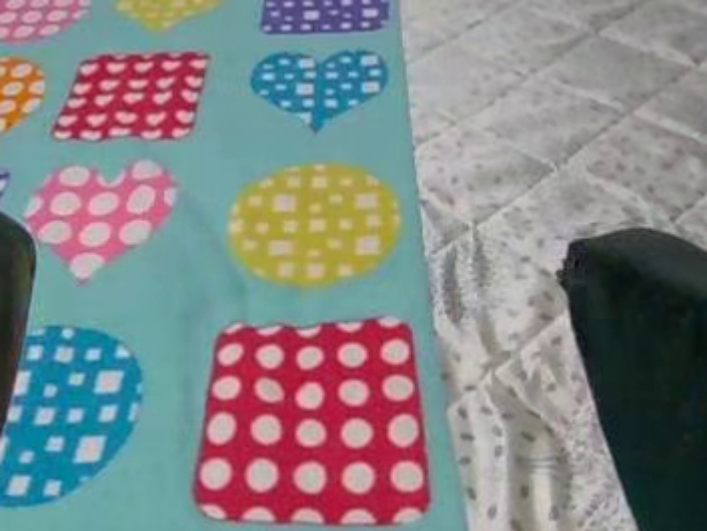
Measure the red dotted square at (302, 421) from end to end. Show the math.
Physical size ≈ 13.4 cm
Edges: (205, 421), (421, 421)
Size in the image = 421 - 205 = 216 px
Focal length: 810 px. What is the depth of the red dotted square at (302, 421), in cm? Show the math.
Depth = focal length × physical size / size in the image = 810 × 13.4 / 216 = 50.2 cm
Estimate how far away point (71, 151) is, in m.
0.731
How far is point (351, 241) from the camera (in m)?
0.614
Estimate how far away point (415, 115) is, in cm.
71.9
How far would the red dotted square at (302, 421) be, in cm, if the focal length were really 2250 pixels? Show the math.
Depth = focal length × physical size / size in the image = 2250 × 13.4 / 216 = 139.6 cm
